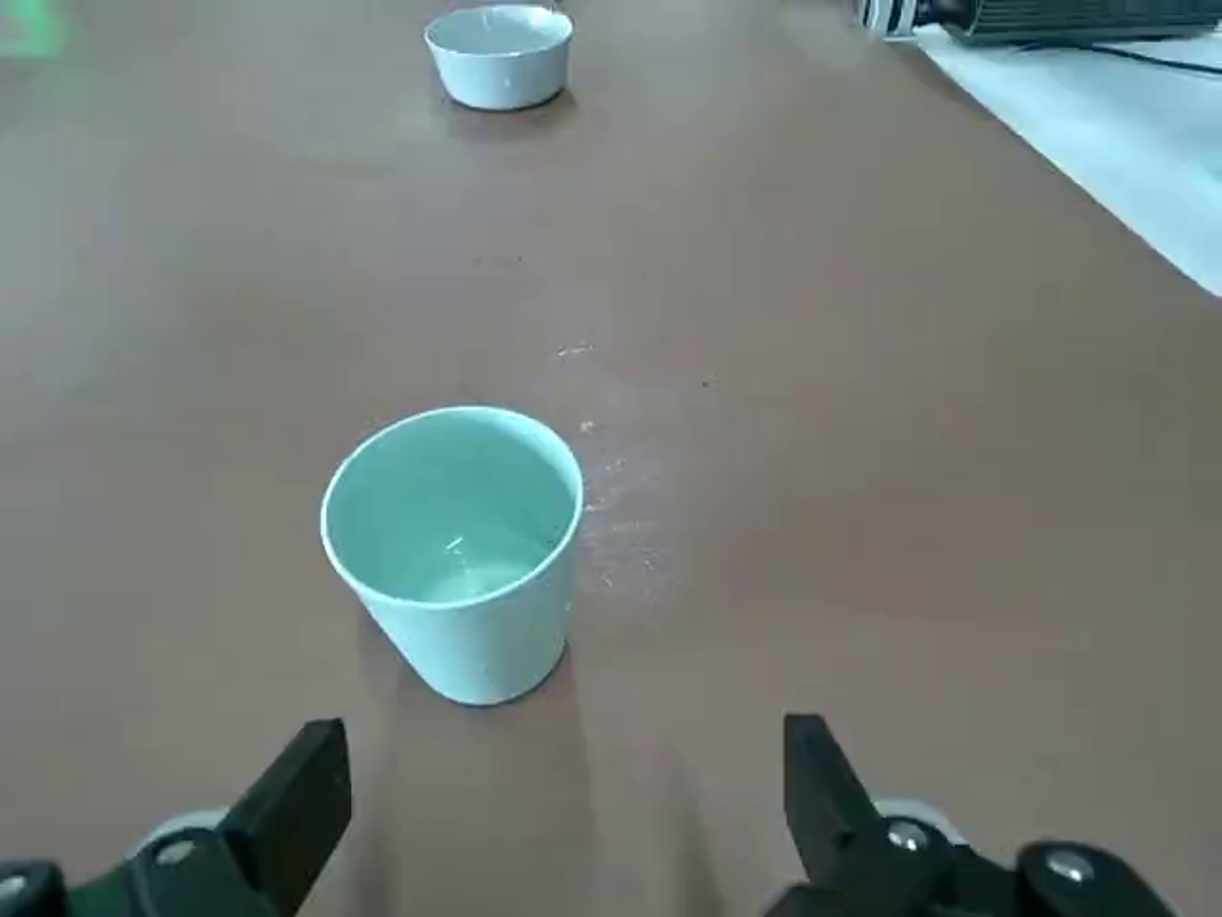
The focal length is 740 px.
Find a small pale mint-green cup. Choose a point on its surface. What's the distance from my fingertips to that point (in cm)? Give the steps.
Where the fingertips would meet: at (573, 720), depth: about 15.6 cm
Small pale mint-green cup: at (451, 511), depth: about 27.2 cm
Ahead = object depth - fingertip depth = 27.2 - 15.6 = 11.6 cm
Right of the fingertips: about -5.1 cm
Down from the fingertips: about -3.6 cm
Total distance = sqrt(ahead^2 + right^2 + down^2) = sqrt(11.6^2 + (-5.1)^2 + (-3.6)^2) = 13.2 cm
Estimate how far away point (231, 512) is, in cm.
32.1
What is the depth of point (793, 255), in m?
0.45
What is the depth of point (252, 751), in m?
0.25
